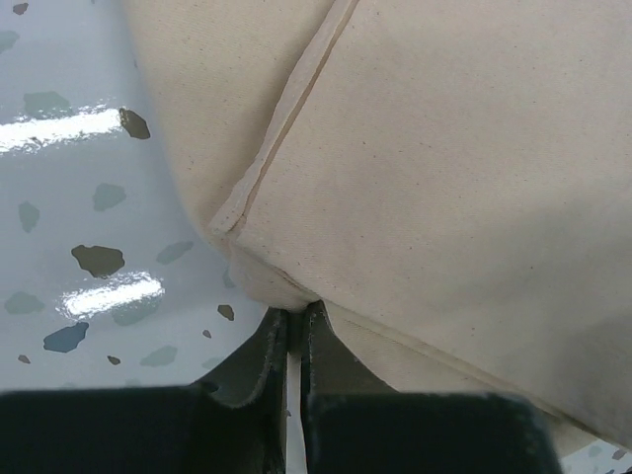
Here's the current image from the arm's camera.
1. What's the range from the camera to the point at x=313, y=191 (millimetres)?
It's roughly 156 mm from the lens.
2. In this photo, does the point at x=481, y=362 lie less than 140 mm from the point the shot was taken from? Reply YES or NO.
NO
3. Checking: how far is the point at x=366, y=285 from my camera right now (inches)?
Roughly 6.5 in from the viewpoint.
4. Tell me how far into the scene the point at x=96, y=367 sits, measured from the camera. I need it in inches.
Somewhere near 6.8 in.
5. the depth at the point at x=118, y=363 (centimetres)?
Roughly 17.5 cm.
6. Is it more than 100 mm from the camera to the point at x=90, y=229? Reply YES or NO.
YES
